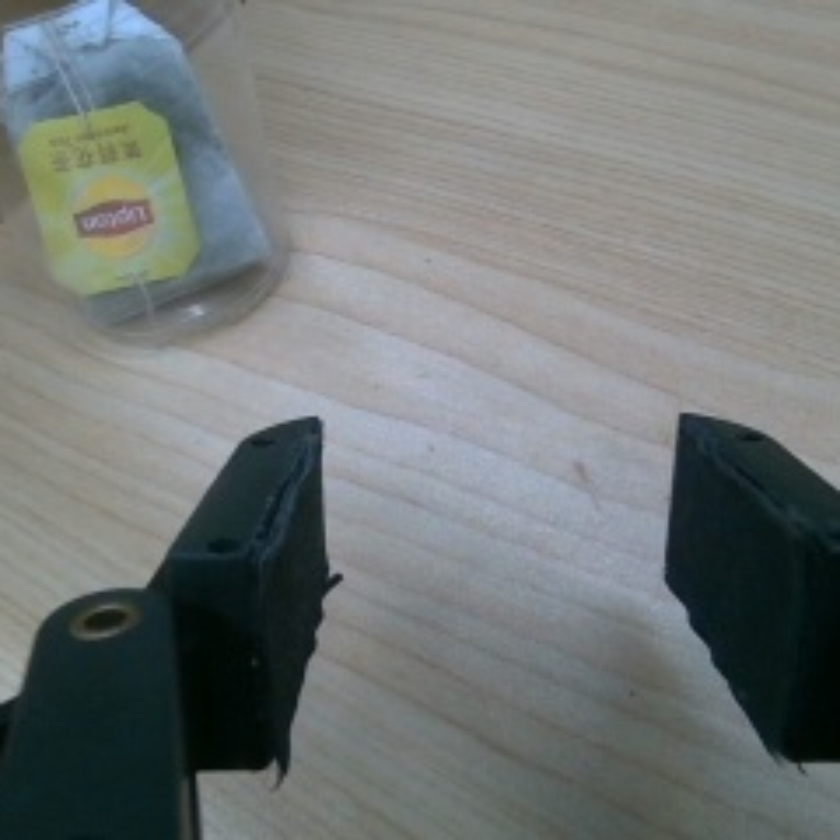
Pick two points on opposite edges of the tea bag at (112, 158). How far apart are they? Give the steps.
Actual size ≈ 3.6 cm
Opposite edges: (34, 194), (209, 114)
Size in the image = √((209 - 34)² + (194 - 114)²) = 192 px
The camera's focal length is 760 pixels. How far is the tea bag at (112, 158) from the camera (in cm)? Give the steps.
Distance from the camera = focal length × actual size / size in the image = 760 × 3.6 / 192 = 14.2 cm
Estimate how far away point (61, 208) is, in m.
0.143
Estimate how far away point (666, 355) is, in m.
0.146
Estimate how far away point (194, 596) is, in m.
0.067
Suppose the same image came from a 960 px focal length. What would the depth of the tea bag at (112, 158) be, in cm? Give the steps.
Distance from the camera = focal length × actual size / size in the image = 960 × 3.6 / 192 = 18.0 cm
